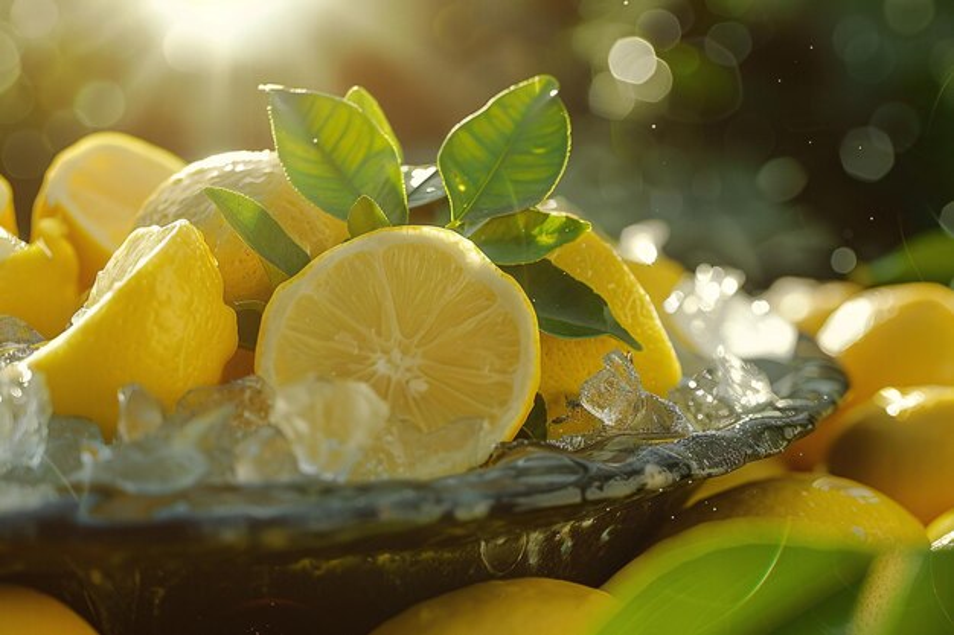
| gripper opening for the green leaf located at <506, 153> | 1 inch. |
